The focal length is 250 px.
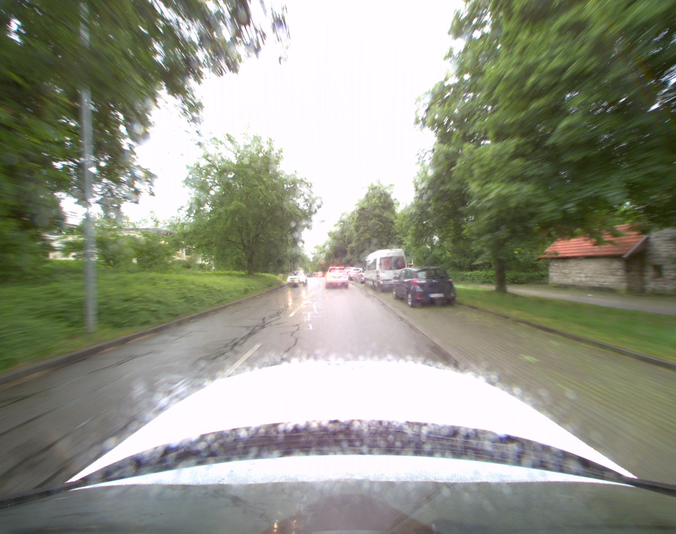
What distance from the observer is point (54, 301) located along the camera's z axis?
6.43m

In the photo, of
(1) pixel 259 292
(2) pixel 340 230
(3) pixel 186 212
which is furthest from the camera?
(2) pixel 340 230

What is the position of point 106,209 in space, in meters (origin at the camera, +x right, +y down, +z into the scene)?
(-13.55, -3.17, 14.50)

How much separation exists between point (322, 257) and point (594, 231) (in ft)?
223

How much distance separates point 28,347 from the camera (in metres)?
4.51

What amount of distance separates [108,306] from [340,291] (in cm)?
1153

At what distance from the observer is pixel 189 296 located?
9.60m

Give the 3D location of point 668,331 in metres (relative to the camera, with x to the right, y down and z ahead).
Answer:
(6.05, 1.20, 4.71)

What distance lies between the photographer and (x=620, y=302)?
12810 millimetres

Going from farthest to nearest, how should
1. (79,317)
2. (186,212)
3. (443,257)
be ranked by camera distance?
(443,257) → (186,212) → (79,317)

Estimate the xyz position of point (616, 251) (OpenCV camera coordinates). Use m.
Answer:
(16.96, -0.86, 15.66)

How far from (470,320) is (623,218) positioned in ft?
27.2

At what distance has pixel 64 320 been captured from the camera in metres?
5.87

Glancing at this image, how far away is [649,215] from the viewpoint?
9.20m

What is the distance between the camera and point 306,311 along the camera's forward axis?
356 inches

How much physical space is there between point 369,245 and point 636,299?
90.8ft

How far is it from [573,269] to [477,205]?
62.4 ft

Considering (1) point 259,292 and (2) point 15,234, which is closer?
(2) point 15,234

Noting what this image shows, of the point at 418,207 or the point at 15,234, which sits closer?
the point at 15,234

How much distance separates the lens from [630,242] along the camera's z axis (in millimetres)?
15460

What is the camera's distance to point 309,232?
22433 mm

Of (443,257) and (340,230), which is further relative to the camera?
(340,230)

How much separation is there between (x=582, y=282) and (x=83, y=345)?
86.4 ft
